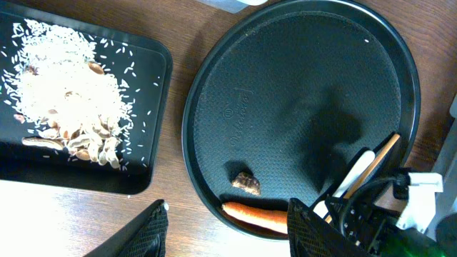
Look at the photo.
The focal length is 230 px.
(1) Does the shallow black tray at (303, 93) lie on the left-hand or right-hand side of the gripper?
Solution: right
(2) State the lateral offset of the carrot at (270, 220) with respect to the gripper tips. A rough figure will do.
Solution: right by 0.06 m
(3) How far does the arm still need to advance before the fingertips are even with the carrot at (270, 220)? A rough figure will do.
Solution: about 0.18 m
(4) How far in front of the end effector tip, along its axis, is the shallow black tray at (303, 93)? A rough figure will do.
Solution: about 0.25 m
(5) I want to point straight at the carrot at (270, 220). In my camera view, up or down?
Solution: down
